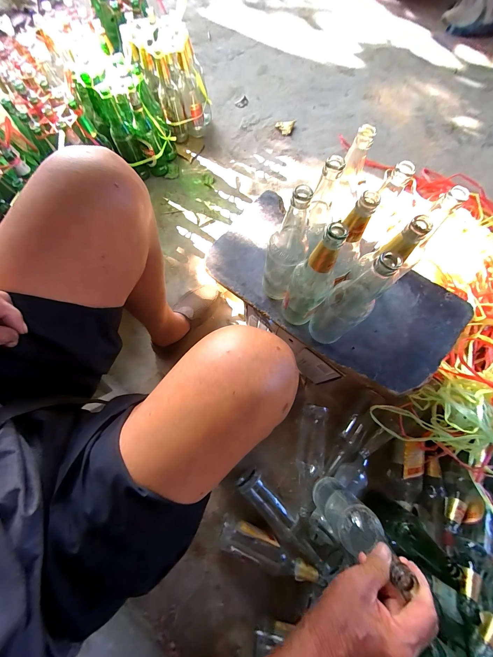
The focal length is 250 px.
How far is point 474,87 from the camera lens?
4.052 feet

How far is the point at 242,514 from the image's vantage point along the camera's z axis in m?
0.645

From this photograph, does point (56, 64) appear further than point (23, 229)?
Yes

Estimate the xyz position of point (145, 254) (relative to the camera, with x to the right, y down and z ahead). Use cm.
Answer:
(-15.5, -11.4, 38.6)

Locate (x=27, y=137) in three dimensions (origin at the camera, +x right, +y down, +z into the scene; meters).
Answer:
(-0.645, -0.563, 0.741)

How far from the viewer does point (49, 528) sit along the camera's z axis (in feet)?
0.779

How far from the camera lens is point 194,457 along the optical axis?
21.1cm

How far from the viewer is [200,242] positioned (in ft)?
2.845

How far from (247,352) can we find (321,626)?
1.000 feet

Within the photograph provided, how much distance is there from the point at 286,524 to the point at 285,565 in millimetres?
82

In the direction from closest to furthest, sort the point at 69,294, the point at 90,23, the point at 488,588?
1. the point at 69,294
2. the point at 488,588
3. the point at 90,23

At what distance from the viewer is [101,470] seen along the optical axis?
0.795ft

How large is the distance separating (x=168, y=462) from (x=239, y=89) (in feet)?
5.012

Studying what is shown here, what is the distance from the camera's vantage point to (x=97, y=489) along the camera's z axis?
9.38 inches

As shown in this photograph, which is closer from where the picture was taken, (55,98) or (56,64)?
(55,98)

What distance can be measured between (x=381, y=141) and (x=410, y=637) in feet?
4.916

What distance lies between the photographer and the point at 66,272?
31.3 centimetres

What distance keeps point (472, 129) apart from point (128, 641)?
6.736 ft

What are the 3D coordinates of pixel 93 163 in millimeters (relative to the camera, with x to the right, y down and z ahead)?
(-175, -188, 287)

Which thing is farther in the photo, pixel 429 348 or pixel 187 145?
pixel 187 145

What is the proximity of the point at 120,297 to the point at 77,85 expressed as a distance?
2.785 ft

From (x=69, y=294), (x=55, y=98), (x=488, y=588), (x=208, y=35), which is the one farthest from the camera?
(x=208, y=35)

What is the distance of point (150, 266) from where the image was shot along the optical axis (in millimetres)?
424
